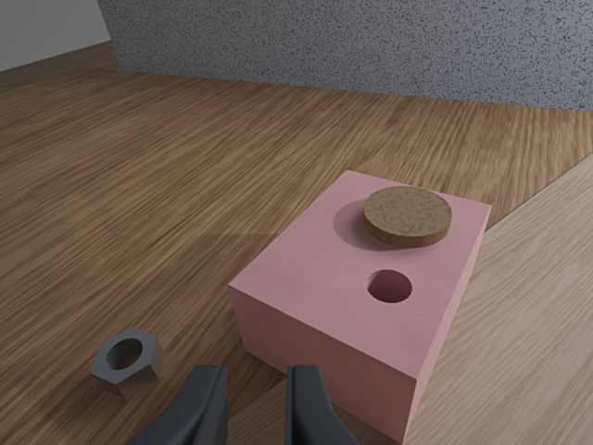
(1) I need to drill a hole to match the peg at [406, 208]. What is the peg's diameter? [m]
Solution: 0.049 meters
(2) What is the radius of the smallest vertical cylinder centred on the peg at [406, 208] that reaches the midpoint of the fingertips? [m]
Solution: 0.139 meters
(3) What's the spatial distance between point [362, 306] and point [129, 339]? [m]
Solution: 0.142 meters
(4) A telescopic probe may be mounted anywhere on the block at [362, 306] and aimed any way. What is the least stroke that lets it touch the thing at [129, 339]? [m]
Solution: 0.051 meters
